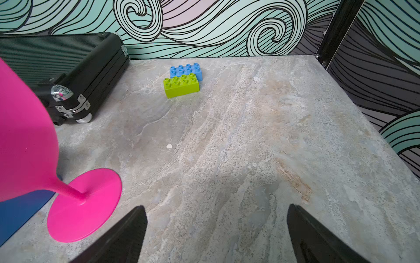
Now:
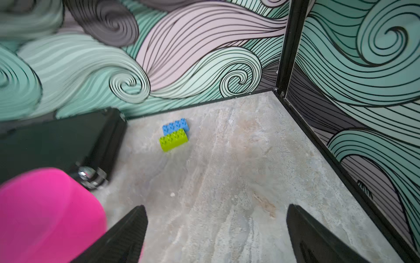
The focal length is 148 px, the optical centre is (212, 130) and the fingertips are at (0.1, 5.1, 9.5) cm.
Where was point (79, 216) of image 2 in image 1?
out of view
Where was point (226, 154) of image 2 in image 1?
[246, 113]
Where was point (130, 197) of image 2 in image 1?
[115, 139]
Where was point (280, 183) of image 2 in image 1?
[320, 160]
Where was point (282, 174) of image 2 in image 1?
[323, 150]
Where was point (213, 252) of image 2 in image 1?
[213, 229]
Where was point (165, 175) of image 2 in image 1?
[163, 123]
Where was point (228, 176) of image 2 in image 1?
[246, 138]
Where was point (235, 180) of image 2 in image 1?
[256, 145]
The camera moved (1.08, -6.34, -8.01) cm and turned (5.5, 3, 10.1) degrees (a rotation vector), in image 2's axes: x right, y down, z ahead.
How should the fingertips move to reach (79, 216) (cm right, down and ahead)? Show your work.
Match in image 1: out of view, so can't triangulate
Estimated depth: about 14.4 cm
Right of the camera: about -13.0 cm
Down from the camera: about 7.8 cm
Offset = (right, down, depth) - fingertips = (-13.0, 7.8, 14.4) - (0.1, 5.1, 9.5) = (-13.1, 2.7, 4.9) cm
Between the fingers? no
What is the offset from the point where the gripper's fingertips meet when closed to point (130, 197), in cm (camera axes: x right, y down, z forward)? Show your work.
Match in image 1: (115, 139)
Lens distortion: small, but non-square pixels can throw off triangulation
Estimated depth: about 28.7 cm
Right of the camera: about -16.0 cm
Down from the camera: about 12.1 cm
Offset = (right, down, depth) - fingertips = (-16.0, 12.1, 28.7) - (0.1, 5.1, 9.5) = (-16.1, 7.0, 19.2) cm
Between the fingers? no
